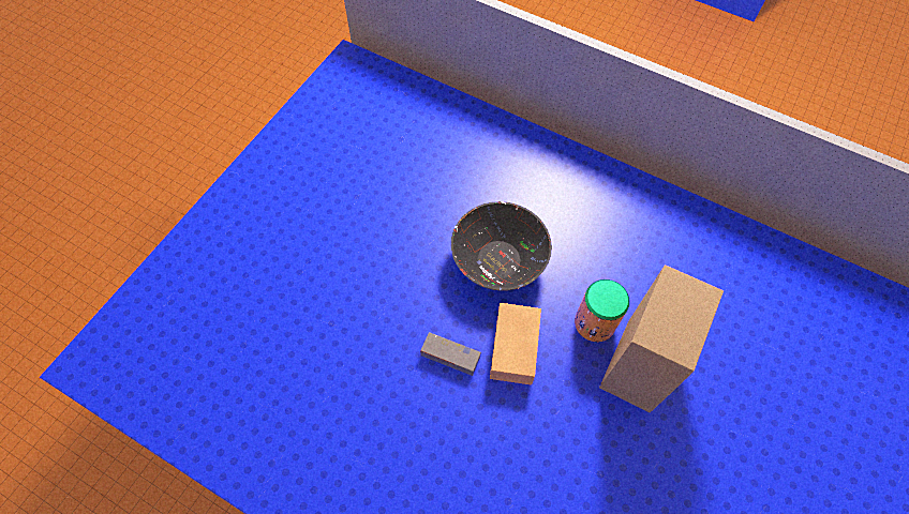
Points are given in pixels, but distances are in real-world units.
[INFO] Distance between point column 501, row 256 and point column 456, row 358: 0.227 metres
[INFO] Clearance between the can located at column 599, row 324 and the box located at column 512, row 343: 0.065 metres
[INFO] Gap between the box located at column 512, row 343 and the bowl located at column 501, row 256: 0.021 metres
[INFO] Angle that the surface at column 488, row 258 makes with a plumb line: 90°
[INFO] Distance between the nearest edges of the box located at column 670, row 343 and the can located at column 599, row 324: 0.015 metres
